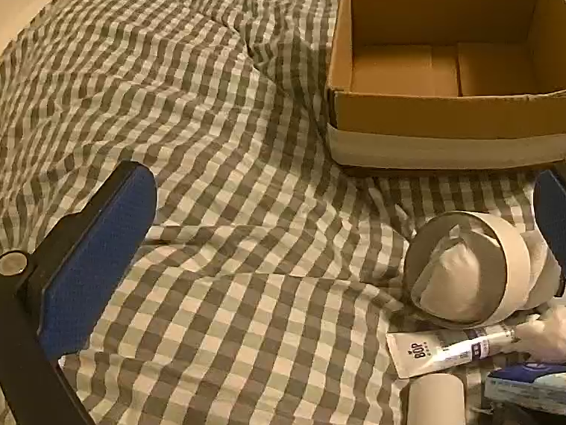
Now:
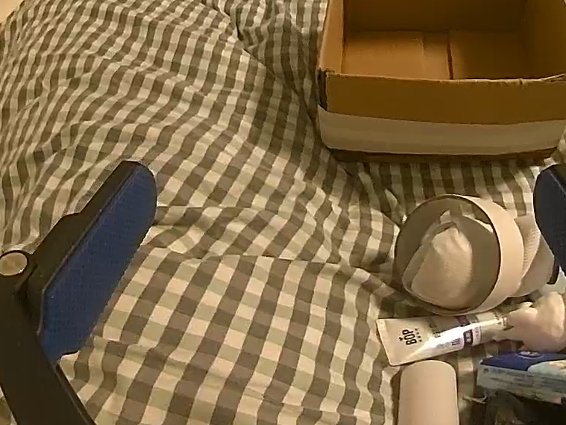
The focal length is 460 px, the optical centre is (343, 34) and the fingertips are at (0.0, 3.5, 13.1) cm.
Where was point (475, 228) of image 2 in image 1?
[482, 244]
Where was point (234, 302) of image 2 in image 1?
[246, 319]
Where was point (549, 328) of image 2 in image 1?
[555, 340]
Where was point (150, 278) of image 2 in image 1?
[164, 297]
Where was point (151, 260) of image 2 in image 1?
[164, 279]
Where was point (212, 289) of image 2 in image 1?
[225, 306]
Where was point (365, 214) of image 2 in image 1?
[375, 229]
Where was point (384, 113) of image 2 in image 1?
[393, 130]
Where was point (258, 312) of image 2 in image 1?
[270, 328]
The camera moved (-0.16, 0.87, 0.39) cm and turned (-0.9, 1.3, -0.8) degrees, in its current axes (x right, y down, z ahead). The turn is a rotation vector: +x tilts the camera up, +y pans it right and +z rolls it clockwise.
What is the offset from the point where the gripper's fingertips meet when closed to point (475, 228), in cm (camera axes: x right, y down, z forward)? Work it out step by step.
Match in image 1: (482, 244)
Lens distortion: too large to triangulate
Depth ~ 24.5 cm
Right of the camera ~ 7.7 cm
Down from the camera ~ 11.4 cm
Offset = (right, down, depth) - fingertips = (7.7, 11.4, 24.5) - (0.0, 3.5, 13.1) = (7.7, 7.9, 11.4) cm
Between the fingers? no
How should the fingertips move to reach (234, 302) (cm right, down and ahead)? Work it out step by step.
Match in image 1: (246, 319)
Lens distortion: too large to triangulate
Depth ~ 20.1 cm
Right of the camera ~ -5.6 cm
Down from the camera ~ 13.7 cm
Offset = (right, down, depth) - fingertips = (-5.6, 13.7, 20.1) - (0.0, 3.5, 13.1) = (-5.6, 10.2, 7.0) cm
Between the fingers? no
